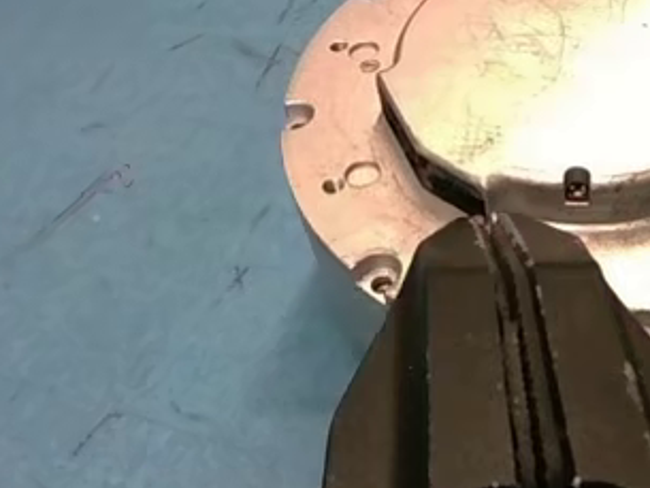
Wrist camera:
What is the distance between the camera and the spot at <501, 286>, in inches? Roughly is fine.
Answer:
3 inches
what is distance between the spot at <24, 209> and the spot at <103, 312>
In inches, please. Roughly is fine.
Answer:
2 inches
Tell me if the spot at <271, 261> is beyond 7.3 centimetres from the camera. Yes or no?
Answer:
yes
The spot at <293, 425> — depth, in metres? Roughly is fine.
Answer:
0.14 metres
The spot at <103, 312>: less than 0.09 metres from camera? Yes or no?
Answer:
no
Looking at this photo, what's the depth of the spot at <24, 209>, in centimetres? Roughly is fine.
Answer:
20 centimetres
